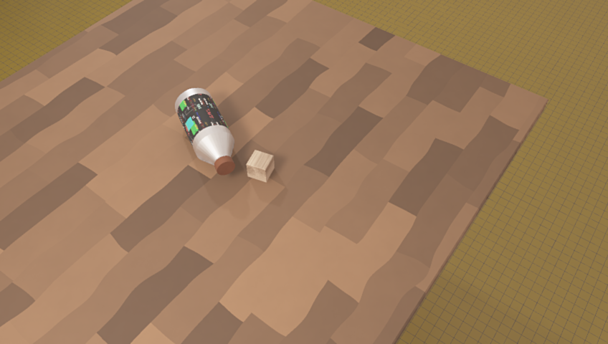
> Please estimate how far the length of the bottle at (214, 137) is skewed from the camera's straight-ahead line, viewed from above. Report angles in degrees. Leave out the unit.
26
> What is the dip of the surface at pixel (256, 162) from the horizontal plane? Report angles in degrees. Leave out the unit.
1
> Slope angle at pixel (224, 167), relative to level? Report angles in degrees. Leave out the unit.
89
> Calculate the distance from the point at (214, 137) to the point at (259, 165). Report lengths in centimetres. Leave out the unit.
8.4
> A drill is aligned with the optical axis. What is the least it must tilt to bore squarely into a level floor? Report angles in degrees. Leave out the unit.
39
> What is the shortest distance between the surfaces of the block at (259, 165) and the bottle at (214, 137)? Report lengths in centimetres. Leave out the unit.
1.7
